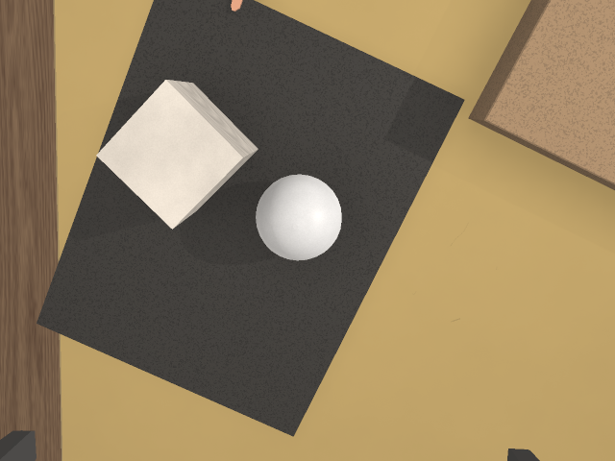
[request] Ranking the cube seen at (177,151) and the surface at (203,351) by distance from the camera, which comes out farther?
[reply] the surface at (203,351)
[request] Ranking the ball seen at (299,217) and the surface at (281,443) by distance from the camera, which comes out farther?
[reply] the surface at (281,443)
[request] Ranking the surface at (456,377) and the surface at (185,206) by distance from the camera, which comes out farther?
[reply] the surface at (456,377)
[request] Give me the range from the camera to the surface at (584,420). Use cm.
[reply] 43.1cm
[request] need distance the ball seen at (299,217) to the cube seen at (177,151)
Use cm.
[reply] 8.3cm
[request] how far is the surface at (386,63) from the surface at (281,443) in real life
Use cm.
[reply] 29.6cm
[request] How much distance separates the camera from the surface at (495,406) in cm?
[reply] 43.2cm
